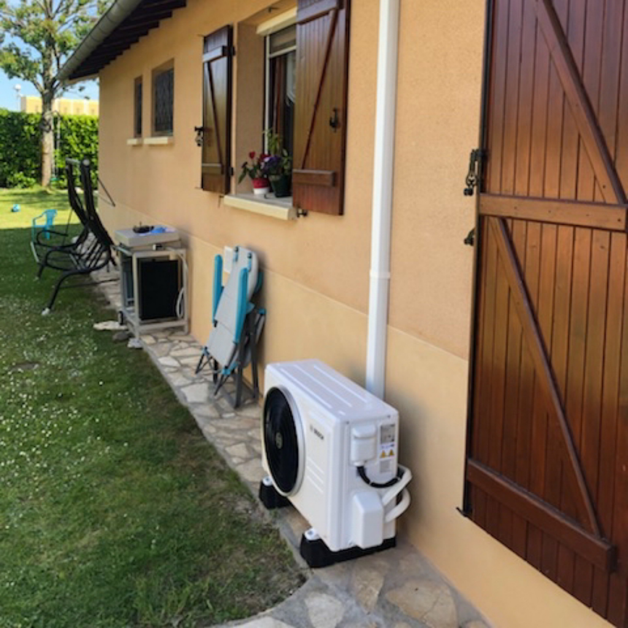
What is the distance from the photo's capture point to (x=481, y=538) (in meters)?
2.72

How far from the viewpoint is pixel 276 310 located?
492 cm

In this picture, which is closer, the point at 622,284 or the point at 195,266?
the point at 622,284

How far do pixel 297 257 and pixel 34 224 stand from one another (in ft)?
31.4

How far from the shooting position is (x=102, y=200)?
44.7 ft

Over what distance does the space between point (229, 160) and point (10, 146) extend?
70.2ft

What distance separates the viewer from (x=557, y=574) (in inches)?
88.7

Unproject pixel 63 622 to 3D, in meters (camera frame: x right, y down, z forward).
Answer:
(-1.00, 1.23, 2.72)

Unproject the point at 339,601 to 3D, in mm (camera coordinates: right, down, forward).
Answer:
(105, 1193, 2824)

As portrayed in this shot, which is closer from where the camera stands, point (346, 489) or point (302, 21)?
point (346, 489)

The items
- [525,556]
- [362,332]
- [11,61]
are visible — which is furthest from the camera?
[11,61]

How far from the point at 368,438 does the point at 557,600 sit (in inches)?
35.7

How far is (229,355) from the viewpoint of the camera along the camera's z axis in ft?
16.6

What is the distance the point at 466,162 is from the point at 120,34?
732 cm

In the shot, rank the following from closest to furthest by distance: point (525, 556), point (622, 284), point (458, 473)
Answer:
point (622, 284) → point (525, 556) → point (458, 473)

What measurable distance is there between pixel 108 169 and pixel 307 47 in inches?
372

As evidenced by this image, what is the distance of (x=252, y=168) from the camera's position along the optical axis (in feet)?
18.0

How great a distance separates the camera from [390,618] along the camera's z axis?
107 inches

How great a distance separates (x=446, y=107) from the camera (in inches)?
111

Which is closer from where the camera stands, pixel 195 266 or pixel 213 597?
pixel 213 597

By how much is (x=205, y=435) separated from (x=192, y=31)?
14.0ft

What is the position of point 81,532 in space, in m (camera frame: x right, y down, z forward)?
(-1.16, 1.09, 3.39)

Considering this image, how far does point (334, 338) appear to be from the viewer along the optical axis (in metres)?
3.97
